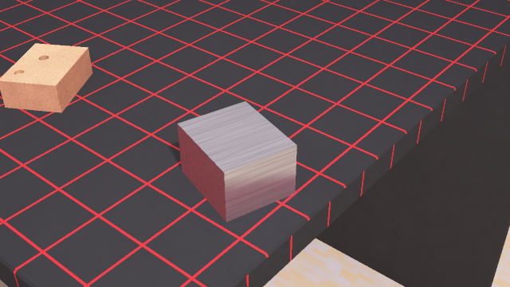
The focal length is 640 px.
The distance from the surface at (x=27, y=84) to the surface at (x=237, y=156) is 24.1 cm.
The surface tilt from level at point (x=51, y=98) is 90°.
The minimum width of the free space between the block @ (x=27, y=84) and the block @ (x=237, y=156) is 15.0 cm.
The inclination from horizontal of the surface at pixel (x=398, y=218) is 90°.
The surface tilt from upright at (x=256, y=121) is 90°.
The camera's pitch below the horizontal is 35°.
